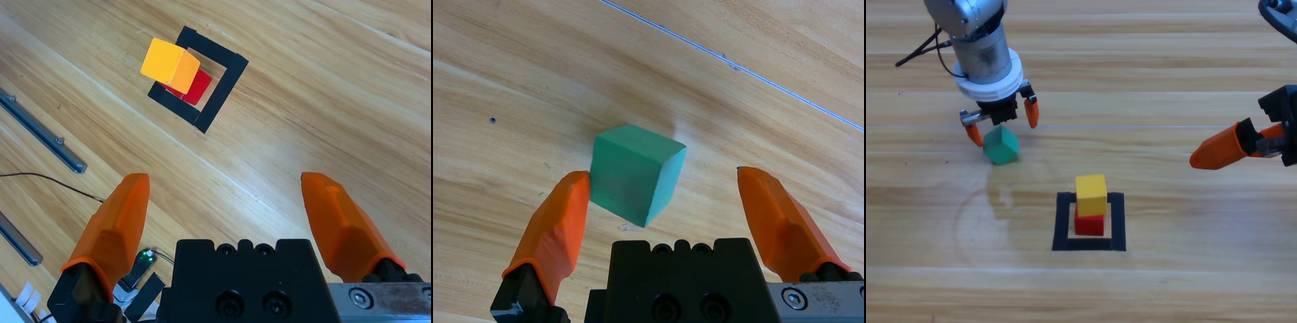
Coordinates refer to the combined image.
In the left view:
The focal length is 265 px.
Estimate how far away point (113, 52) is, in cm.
38.1
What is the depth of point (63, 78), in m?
0.416
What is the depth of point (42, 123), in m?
0.434
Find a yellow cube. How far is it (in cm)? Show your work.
Location: (170, 60)
Edge pixels: (146, 53), (195, 76)
Span in pixels = √((195 − 146)² + (76 − 53)²) = 54 px
Real span ≈ 5.5 cm
Distance = focal length × real span ÷ span in pixels = 265 × 5.5 ÷ 54 = 27.0 cm
